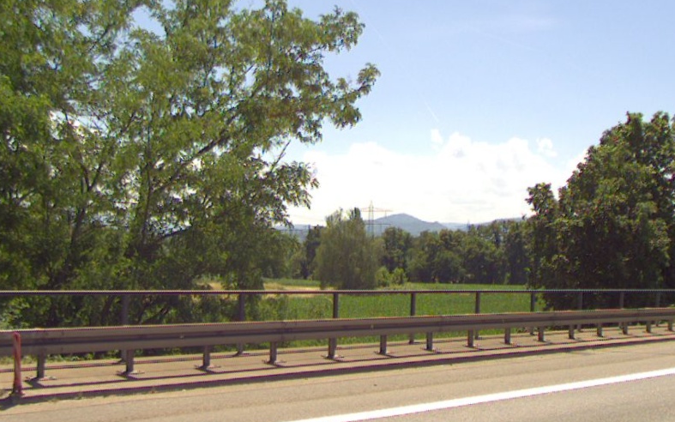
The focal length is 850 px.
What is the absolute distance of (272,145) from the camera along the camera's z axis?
25022 millimetres

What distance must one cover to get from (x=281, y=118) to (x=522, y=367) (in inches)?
444

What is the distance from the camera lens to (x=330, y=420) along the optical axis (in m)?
8.97

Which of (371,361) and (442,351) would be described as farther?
(442,351)

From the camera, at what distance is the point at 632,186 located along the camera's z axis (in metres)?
41.4

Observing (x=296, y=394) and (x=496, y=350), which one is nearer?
(x=296, y=394)

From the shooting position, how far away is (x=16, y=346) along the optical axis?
30.7 ft

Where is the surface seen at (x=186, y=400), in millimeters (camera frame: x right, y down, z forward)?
(-1754, 2103, 9614)

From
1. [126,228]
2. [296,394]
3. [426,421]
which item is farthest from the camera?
[126,228]

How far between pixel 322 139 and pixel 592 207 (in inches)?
883

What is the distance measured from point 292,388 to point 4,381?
361 centimetres

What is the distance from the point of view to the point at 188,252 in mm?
21468

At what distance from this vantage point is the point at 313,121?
2015 centimetres

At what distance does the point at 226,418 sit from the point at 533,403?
12.7ft

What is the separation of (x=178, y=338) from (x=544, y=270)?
109 ft

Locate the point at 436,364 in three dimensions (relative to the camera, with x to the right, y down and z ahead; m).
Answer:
(1.63, 2.49, 14.35)

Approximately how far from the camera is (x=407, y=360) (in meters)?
14.1

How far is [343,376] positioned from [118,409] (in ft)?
13.9

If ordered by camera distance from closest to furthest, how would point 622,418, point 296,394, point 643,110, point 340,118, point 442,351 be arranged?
1. point 622,418
2. point 296,394
3. point 442,351
4. point 340,118
5. point 643,110

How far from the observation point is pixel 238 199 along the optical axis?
17822mm

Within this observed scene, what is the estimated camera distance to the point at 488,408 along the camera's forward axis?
31.7 feet

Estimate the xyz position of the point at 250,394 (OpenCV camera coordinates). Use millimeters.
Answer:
(-1081, 2168, 10317)
